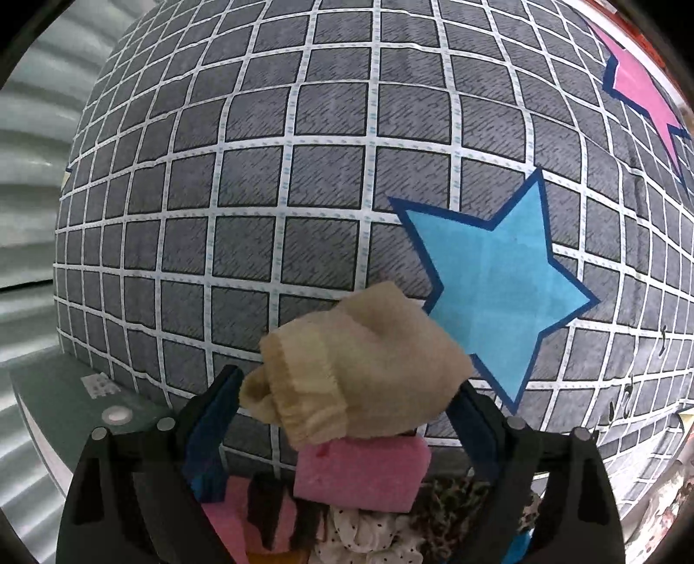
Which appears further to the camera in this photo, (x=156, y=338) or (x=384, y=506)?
(x=156, y=338)

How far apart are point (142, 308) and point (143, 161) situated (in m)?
0.107

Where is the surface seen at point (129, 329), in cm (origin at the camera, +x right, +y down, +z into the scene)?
(-15.7, 2.6, 15.1)

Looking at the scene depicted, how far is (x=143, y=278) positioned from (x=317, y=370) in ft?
0.475

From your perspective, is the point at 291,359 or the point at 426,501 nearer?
the point at 291,359

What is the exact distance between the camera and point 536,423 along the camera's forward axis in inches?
4.65

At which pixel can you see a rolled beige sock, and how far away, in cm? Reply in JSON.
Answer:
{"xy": [356, 365], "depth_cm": 8.3}

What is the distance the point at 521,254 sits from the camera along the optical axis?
0.112m

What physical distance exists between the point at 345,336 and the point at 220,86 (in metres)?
0.175

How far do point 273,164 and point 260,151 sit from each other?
0.042ft

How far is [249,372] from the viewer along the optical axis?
13.9 centimetres

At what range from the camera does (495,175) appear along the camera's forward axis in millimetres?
108

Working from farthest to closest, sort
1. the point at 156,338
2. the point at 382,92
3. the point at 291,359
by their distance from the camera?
the point at 156,338 → the point at 382,92 → the point at 291,359

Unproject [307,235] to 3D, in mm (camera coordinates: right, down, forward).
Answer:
(-16, -29, 126)

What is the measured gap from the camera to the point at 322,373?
0.082 m

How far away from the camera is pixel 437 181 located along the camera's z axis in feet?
0.374

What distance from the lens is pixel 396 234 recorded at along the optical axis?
0.120 meters

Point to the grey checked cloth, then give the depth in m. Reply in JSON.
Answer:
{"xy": [304, 174], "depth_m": 0.123}

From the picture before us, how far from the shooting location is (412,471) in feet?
0.371
